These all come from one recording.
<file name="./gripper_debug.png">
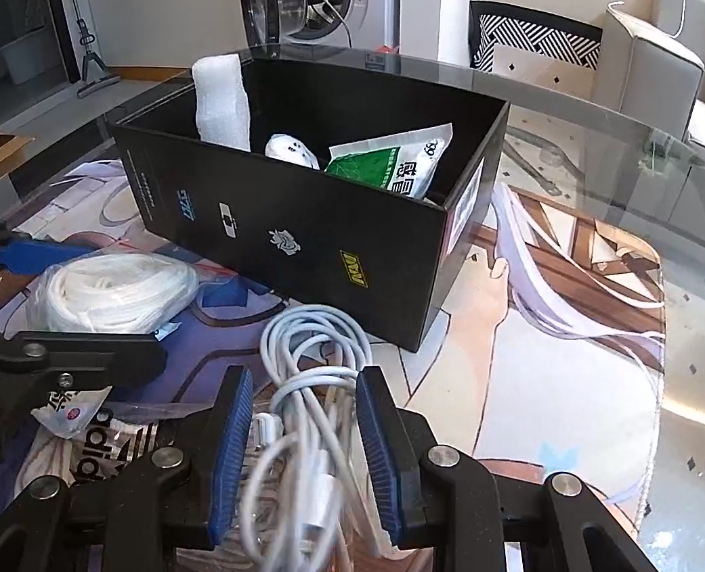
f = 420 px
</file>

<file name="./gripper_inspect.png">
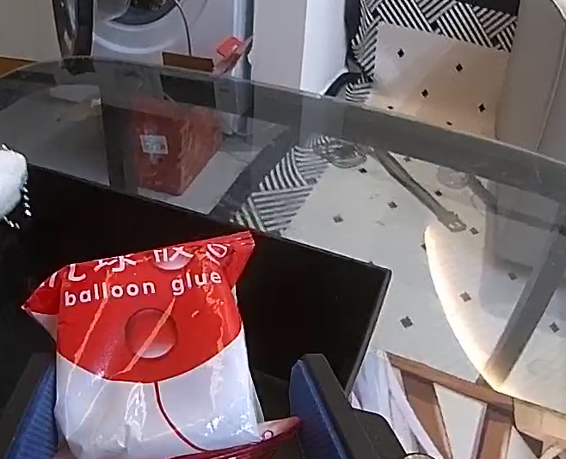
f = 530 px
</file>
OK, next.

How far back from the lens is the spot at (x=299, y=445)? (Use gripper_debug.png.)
Maybe 12.0 cm.
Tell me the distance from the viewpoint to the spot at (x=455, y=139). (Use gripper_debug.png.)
The spot at (x=455, y=139) sits about 22.0 cm away.
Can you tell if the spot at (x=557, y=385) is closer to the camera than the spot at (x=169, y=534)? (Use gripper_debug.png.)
No
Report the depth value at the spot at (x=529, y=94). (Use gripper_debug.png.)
Roughly 44.4 cm from the viewpoint.
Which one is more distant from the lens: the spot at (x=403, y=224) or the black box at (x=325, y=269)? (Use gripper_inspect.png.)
The spot at (x=403, y=224), by depth.
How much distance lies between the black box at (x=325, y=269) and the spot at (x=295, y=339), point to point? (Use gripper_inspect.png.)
Best guess: 3.7 cm.
